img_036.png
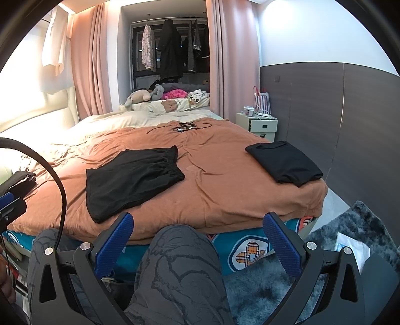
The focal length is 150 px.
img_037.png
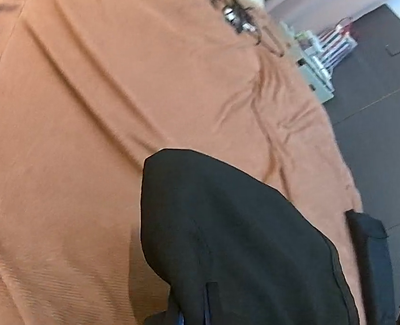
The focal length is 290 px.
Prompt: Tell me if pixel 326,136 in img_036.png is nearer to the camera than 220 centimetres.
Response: yes

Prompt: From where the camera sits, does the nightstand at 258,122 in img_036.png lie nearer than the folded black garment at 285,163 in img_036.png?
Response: no

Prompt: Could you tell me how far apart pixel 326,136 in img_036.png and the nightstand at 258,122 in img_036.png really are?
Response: The straight-line distance between pixel 326,136 in img_036.png and the nightstand at 258,122 in img_036.png is 76.6 centimetres.

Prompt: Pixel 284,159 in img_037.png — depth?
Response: The z-distance from the camera to pixel 284,159 in img_037.png is 44.9 centimetres.

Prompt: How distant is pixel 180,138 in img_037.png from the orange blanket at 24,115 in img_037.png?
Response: Pixel 180,138 in img_037.png lies at a distance from the orange blanket at 24,115 in img_037.png of about 15.1 centimetres.

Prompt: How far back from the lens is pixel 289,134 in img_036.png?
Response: Relative to the camera, pixel 289,134 in img_036.png sits at a depth of 153.5 centimetres.

